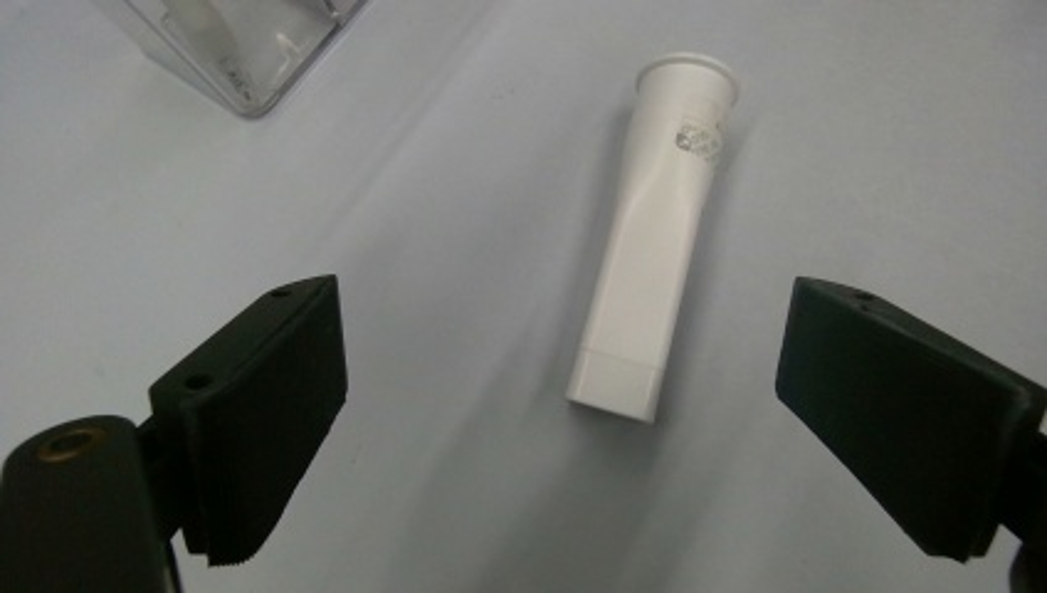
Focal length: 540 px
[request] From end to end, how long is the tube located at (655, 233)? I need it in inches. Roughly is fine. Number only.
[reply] 4
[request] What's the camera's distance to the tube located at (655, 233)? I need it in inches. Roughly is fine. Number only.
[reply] 5
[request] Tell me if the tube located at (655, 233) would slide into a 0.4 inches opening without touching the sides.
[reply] no
